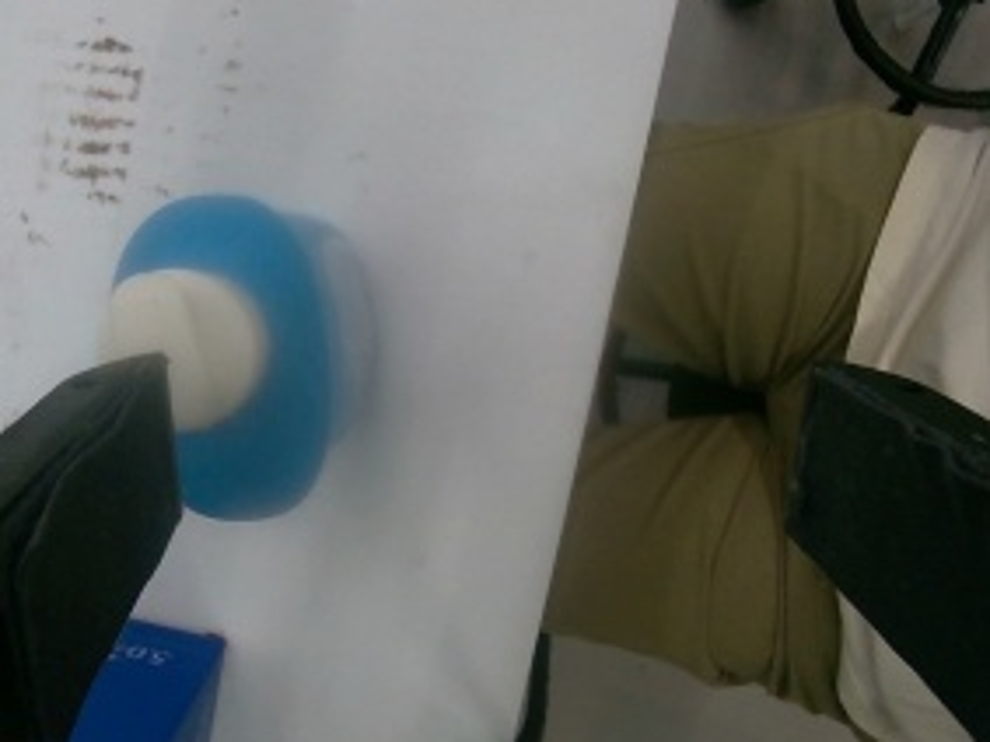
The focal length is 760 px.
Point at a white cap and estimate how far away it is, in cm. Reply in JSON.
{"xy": [187, 313], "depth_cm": 14.8}
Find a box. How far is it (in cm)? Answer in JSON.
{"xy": [152, 698], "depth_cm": 30.1}
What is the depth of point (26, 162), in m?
0.339
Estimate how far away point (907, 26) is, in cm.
93.7
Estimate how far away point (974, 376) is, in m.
0.364
